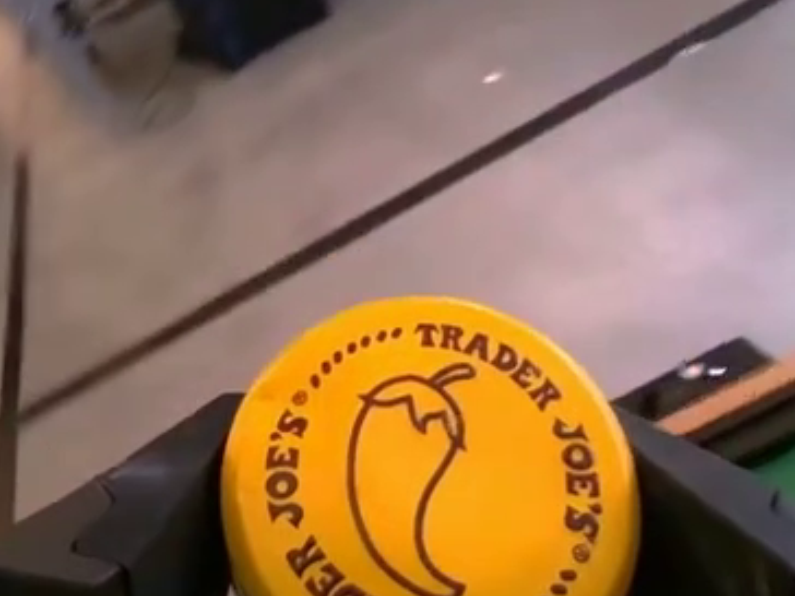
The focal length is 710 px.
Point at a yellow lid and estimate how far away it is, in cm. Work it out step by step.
Location: (431, 490)
Edges: (223, 495), (634, 495)
Size in the image = 634 - 223 = 411 px
Actual size: about 4.6 cm
Depth = focal length * actual size / size in the image = 710 * 4.6 / 411 = 7.9 cm
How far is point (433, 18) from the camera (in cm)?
219.8
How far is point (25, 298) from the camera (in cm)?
228.7
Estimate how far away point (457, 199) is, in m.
1.677
